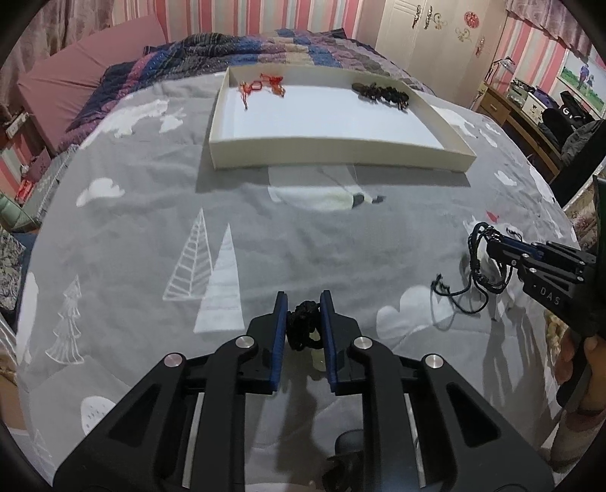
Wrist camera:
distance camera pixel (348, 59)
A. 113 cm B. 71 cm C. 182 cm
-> A
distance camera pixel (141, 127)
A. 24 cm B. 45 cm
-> A
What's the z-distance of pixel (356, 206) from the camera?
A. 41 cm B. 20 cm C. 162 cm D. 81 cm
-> B
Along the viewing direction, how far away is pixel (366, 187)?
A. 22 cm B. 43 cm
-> A
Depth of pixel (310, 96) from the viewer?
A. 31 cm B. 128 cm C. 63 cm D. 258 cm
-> A
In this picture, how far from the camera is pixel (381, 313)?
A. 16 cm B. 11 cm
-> A
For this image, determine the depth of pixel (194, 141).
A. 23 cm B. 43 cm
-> A
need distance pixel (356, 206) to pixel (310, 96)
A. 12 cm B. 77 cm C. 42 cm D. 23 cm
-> D
